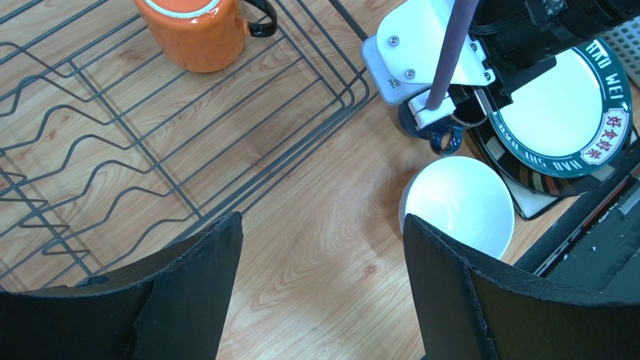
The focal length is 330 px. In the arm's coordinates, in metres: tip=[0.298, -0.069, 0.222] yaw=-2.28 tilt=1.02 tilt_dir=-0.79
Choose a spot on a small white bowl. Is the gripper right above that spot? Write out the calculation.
Small white bowl: at (459, 206)
Where the gripper would land: (299, 227)
Error right in the image ≈ 0.186 m
Error up in the image ≈ 0.026 m
Image right, in the arm's axes = (cos(yaw), sin(yaw)) = (cos(-2.28), sin(-2.28)) = (-0.651, -0.759)
Image up, in the arm's axes = (-sin(yaw), cos(yaw)) = (0.759, -0.651)
Move = error right · image right + error up · image up = 0.186 · (-0.651, -0.759) + 0.026 · (0.759, -0.651) = (-0.101, -0.158) m
Target = tip + move = (0.298, -0.069) + (-0.101, -0.158) = (0.197, -0.227) m
Length of the move = √((-0.101)² + (-0.158)²) = 0.188 m
Lined up (within 0.02 m)? 0.188 ≥ 0.02, so no
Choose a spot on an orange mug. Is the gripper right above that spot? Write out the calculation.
Orange mug: at (197, 30)
Where the gripper would land: (299, 227)
Error right in the image ≈ -0.092 m
Error up in the image ≈ 0.158 m
Image right, in the arm's axes = (cos(yaw), sin(yaw)) = (cos(-2.28), sin(-2.28)) = (-0.651, -0.759)
Image up, in the arm's axes = (-sin(yaw), cos(yaw)) = (0.759, -0.651)
Move = error right · image right + error up · image up = -0.092 · (-0.651, -0.759) + 0.158 · (0.759, -0.651) = (0.180, -0.033) m
Target = tip + move = (0.298, -0.069) + (0.180, -0.033) = (0.478, -0.102) m
Length of the move = √(0.180² + (-0.033)²) = 0.183 m
Lined up (within 0.02 m)? 0.183 ≥ 0.02, so no
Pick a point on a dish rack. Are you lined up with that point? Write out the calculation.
Dish rack: at (346, 90)
Where the gripper would land: (299, 227)
Error right in the image ≈ 0.052 m
Error up in the image ≈ 0.161 m
Image right, in the arm's axes = (cos(yaw), sin(yaw)) = (cos(-2.28), sin(-2.28)) = (-0.651, -0.759)
Image up, in the arm's axes = (-sin(yaw), cos(yaw)) = (0.759, -0.651)
Move = error right · image right + error up · image up = 0.052 · (-0.651, -0.759) + 0.161 · (0.759, -0.651) = (0.088, -0.144) m
Target = tip + move = (0.298, -0.069) + (0.088, -0.144) = (0.386, -0.213) m
Length of the move = √(0.088² + (-0.144)²) = 0.169 m
Lined up (within 0.02 m)? 0.169 ≥ 0.02, so no
